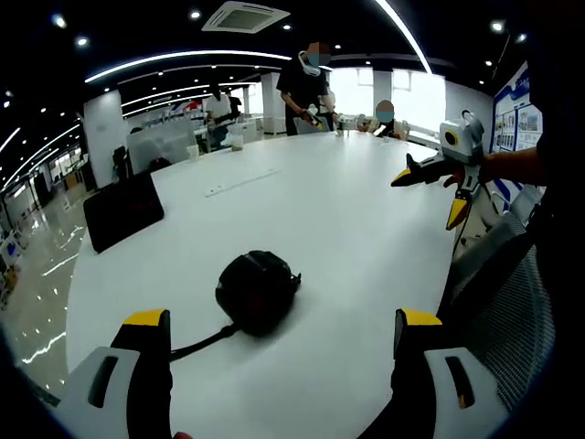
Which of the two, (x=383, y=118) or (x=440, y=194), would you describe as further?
(x=383, y=118)

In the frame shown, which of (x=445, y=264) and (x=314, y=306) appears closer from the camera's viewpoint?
(x=314, y=306)

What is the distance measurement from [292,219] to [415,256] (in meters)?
0.258

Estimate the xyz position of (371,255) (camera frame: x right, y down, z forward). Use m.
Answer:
(0.144, 0.056, 0.304)

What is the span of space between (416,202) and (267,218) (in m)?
0.419

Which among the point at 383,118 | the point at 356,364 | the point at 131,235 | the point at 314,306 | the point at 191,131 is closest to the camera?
the point at 356,364

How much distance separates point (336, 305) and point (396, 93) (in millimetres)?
5888

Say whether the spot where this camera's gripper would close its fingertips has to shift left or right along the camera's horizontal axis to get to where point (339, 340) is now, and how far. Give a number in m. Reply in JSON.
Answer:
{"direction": "right", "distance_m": 0.058}

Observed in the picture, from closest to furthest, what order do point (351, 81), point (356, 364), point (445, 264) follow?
point (356, 364) → point (445, 264) → point (351, 81)

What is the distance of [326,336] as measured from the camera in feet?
0.647

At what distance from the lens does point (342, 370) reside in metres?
0.158

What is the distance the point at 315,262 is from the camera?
300 mm

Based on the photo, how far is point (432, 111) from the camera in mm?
3225

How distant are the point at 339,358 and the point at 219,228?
1.065 feet

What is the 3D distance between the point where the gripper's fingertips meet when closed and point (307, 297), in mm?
138

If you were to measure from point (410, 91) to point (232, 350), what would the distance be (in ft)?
19.458

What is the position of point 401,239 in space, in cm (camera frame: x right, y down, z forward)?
(22.7, 3.2, 33.4)

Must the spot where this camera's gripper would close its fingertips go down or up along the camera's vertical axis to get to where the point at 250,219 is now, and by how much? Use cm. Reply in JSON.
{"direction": "up", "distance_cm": 6.5}

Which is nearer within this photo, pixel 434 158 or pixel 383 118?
pixel 434 158

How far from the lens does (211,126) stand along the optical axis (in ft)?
8.725

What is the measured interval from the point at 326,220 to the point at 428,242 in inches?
8.89

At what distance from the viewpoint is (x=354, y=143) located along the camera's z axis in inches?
46.93

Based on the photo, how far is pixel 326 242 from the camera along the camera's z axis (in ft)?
1.108

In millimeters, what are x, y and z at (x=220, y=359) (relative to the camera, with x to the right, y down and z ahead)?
(-76, 157, 171)

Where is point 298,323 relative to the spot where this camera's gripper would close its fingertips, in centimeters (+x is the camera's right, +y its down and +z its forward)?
(1.0, 6.4, 9.8)

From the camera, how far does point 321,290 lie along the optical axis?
0.834 ft

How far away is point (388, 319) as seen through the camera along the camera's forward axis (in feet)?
0.667
